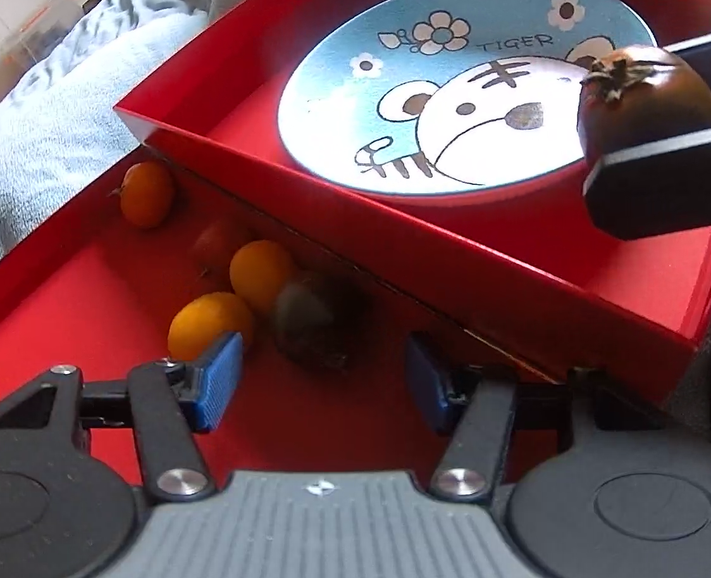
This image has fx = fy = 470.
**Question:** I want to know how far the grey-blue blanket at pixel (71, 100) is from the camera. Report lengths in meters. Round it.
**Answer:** Roughly 0.36 meters from the viewpoint.

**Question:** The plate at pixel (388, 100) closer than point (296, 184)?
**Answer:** no

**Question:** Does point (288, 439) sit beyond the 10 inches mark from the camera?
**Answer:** no

